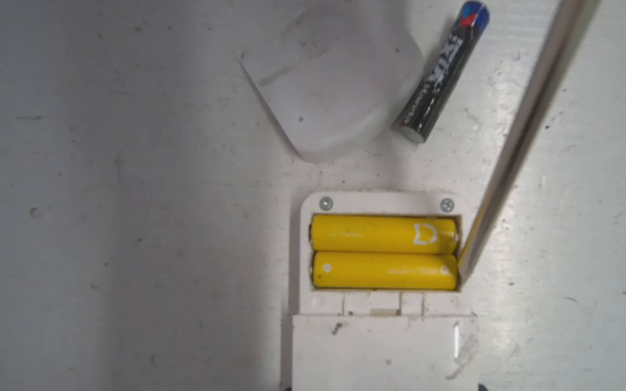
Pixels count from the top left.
Operator: Ranking the black battery seen at (443, 73) and the point at (104, 90) by distance from the camera, which comes out farther?
a. the black battery seen at (443, 73)
b. the point at (104, 90)
Robot: b. the point at (104, 90)
Operator: How much distance separates the camera from the detached white cover seen at (333, 77)?
a. 4 in
b. 7 in
Robot: a. 4 in
Operator: how far is it the point at (99, 103) to the detached white cover seen at (333, 77)
a. 3 in
b. 5 in
Robot: a. 3 in
Operator: Find out if the point at (99, 103) is farther than 9 in from the camera
a. No
b. Yes
Robot: a. No
Operator: Depth of the point at (347, 227) from the viewer?
a. 2 in
b. 5 in
c. 1 in
d. 3 in
Robot: d. 3 in
Operator: what depth is the point at (120, 169) at
a. 2 in
b. 4 in
c. 1 in
d. 3 in
Robot: b. 4 in
